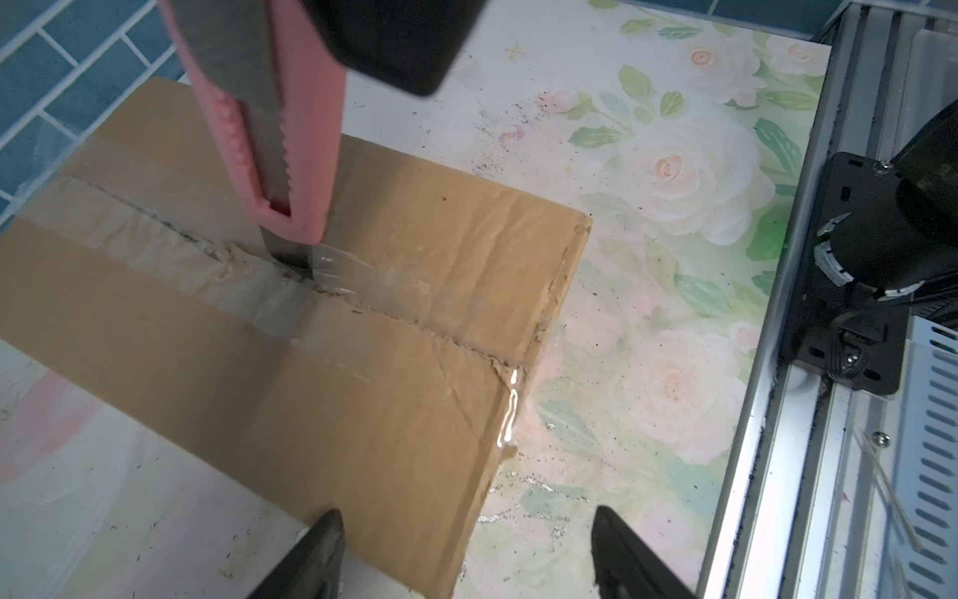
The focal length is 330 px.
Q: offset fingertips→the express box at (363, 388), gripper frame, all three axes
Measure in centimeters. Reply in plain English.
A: About 3.4 cm to the left, 1.9 cm up and 3.2 cm forward.
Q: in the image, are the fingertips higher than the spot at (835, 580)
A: Yes.
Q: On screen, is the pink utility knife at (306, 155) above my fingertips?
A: Yes.
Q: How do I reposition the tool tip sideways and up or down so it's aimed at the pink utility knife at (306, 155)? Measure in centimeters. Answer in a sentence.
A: Slide 3.3 cm to the left and 8.6 cm up.
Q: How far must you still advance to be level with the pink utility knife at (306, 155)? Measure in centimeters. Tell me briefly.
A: 1.7 cm forward.
